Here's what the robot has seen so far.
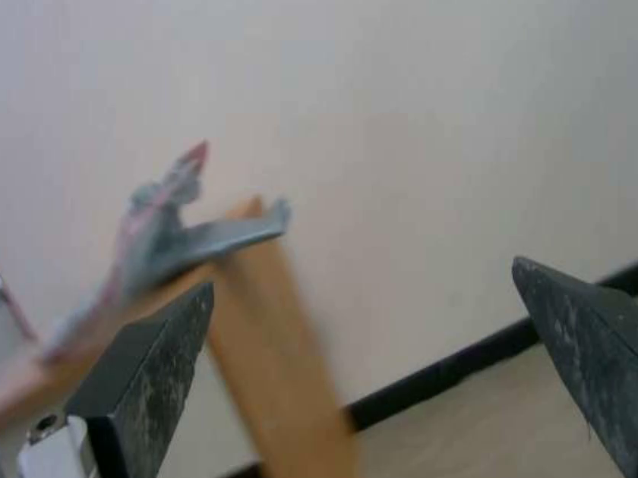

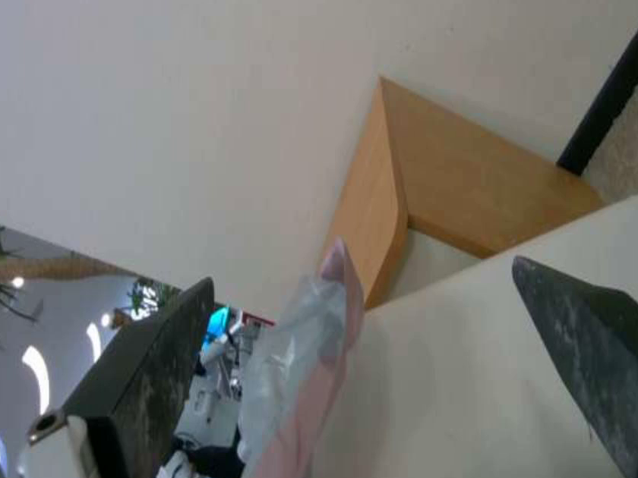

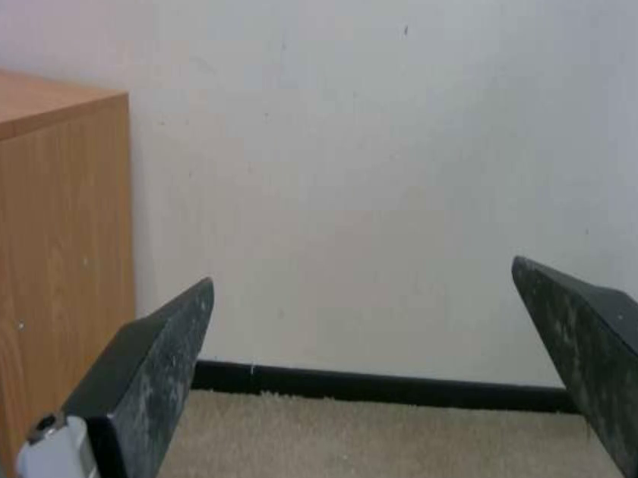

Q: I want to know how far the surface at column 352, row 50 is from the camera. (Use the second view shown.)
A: 634 mm.
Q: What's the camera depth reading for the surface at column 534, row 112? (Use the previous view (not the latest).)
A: 663 mm.
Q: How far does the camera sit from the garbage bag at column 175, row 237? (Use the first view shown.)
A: 438 mm.
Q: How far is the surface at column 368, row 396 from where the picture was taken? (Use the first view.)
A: 772 mm.
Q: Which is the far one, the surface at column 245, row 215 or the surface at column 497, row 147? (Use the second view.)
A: The surface at column 245, row 215.
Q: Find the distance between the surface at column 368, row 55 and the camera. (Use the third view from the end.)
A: 612 mm.
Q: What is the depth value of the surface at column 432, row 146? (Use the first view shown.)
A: 644 mm.
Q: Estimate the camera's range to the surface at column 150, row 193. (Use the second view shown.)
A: 787 mm.
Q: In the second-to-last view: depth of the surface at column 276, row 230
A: 812 mm.
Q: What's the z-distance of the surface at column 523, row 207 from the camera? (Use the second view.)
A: 497 mm.
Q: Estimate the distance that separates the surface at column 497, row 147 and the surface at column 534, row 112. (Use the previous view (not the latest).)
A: 118 mm.
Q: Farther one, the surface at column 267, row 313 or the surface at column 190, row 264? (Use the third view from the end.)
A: The surface at column 267, row 313.
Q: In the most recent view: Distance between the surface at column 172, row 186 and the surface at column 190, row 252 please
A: 97 mm.
